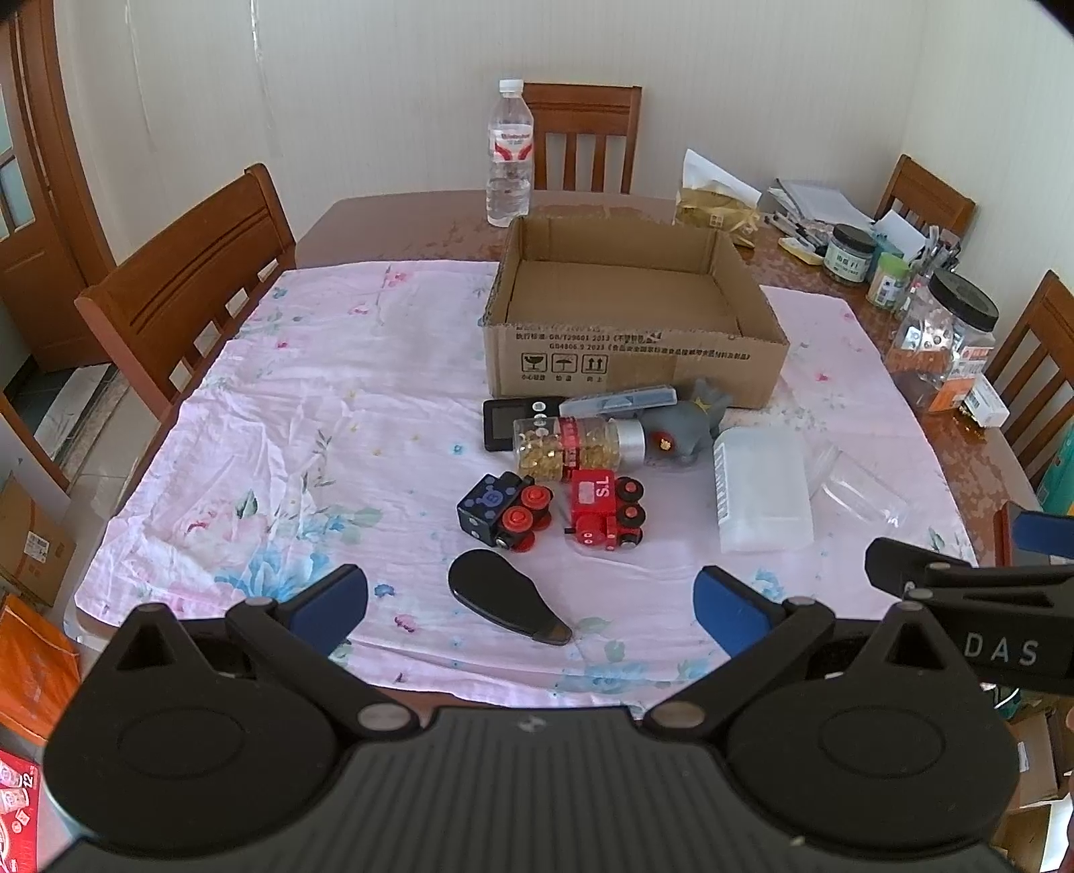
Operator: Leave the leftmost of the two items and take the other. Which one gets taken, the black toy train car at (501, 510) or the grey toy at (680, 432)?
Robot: the grey toy
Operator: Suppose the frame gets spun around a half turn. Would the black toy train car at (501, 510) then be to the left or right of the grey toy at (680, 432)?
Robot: right
